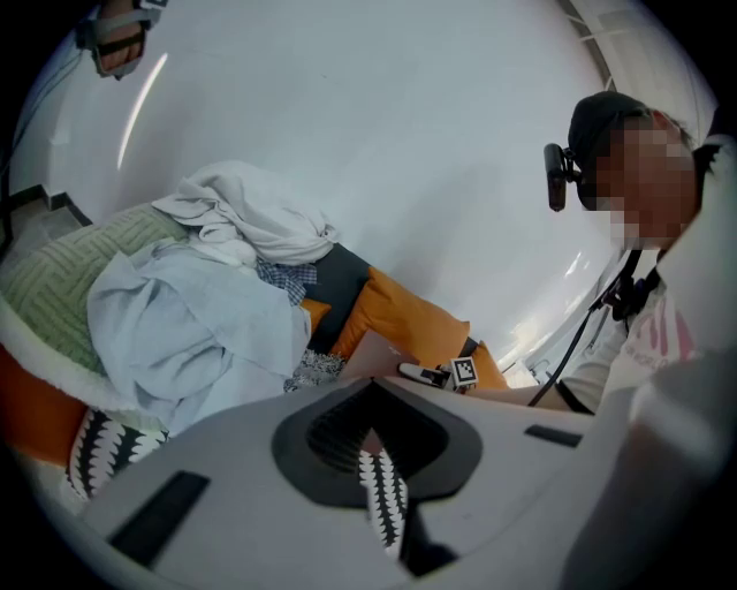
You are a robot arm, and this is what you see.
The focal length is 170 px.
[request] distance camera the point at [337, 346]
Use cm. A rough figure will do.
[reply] 44 centimetres
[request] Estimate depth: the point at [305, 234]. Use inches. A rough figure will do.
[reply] 13 inches
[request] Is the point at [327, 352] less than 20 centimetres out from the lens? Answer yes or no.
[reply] no
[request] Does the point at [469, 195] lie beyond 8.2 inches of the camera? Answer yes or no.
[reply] yes
